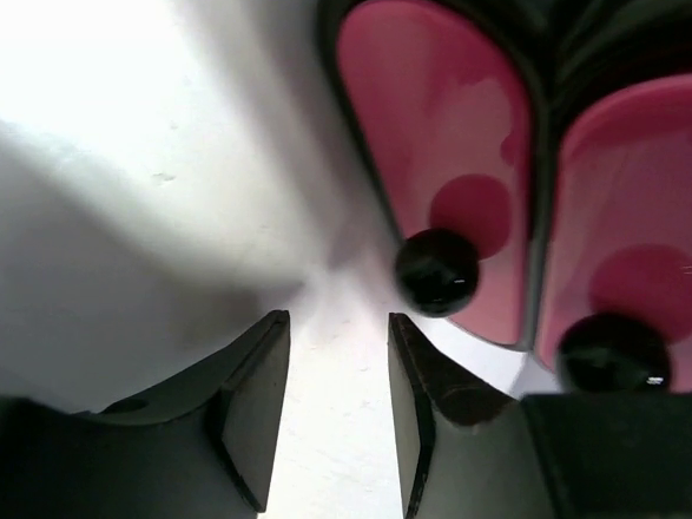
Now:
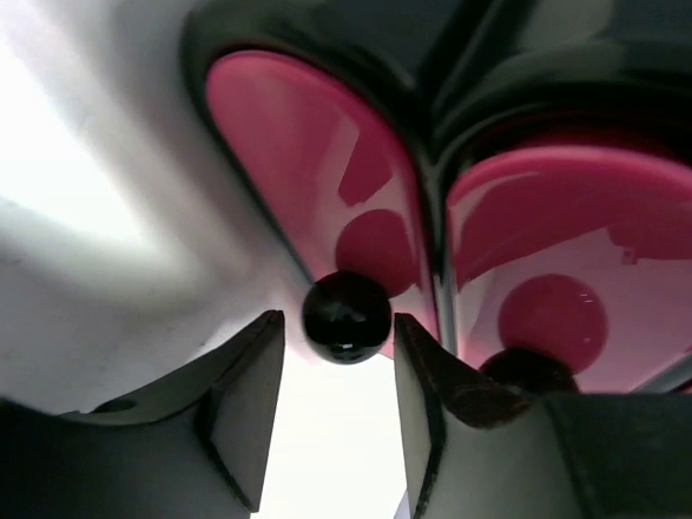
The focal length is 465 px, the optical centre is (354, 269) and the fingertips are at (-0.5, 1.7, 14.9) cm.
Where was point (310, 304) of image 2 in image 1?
[400, 259]
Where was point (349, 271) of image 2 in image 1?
[441, 229]
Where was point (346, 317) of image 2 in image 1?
[436, 274]
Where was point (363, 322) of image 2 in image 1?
[453, 279]
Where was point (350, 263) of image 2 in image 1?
[444, 220]
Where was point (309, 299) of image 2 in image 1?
[400, 254]
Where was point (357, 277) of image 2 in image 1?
[449, 235]
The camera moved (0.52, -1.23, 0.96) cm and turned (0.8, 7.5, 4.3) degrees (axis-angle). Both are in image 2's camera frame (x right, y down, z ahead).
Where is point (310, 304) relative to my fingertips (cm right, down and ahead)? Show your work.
Same point in image 1: (400, 259)
Lens distortion: small
Corrected for the turn = (400, 259) rotated by (-0.8, -7.5, -4.3) degrees = (338, 264)
Disparity in y = 264 - 304 = -40 px
Pixels from centre = 264 - 269 = -5 px
Depth = (focal length × move down - pixels from centre × move ahead) / disparity = (465 × (-1.23) - (-5) × 0.96) / (-40) = (-571.95 - (-4.8)) / (-40) = -567.15 / (-40) = 14.2 cm
Right of the camera = (x - centre x) × depth / focal length = (310 - 354) × 14.2 / 465 = -1.3 cm
Down from the camera = (y - centre y) × depth / focal length = (304 - 269) × 14.2 / 465 = 1.1 cm
Offset = (right, down, depth) - fingertips = (-1.3, 1.1, 14.2) - (-0.5, 1.7, 14.9) = (-0.8, -0.6, -0.7) cm
If I closed now, would that point be between the fingertips? yes
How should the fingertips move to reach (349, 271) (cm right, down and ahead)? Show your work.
Same point in image 1: (441, 229)
Lens distortion: small
Corrected for the turn = (441, 229) rotated by (-0.8, -7.5, -4.3) degrees = (376, 232)
Disparity in y = 232 - 271 = -39 px
Pixels from centre = 232 - 269 = -37 px
Depth = (focal length × move down - pixels from centre × move ahead) / disparity = (465 × (-1.23) - (-37) × 0.96) / (-39) = (-571.95 - (-35.52)) / (-39) = -536.43 / (-39) = 13.8 cm
Right of the camera = (x - centre x) × depth / focal length = (349 - 354) × 13.8 / 465 = -0.1 cm
Down from the camera = (y - centre y) × depth / focal length = (271 - 269) × 13.8 / 465 = 0.1 cm
Offset = (right, down, depth) - fingertips = (-0.1, 0.1, 13.8) - (-0.5, 1.7, 14.9) = (0.4, -1.6, -1.1) cm
If I closed now, would that point be between the fingertips? no
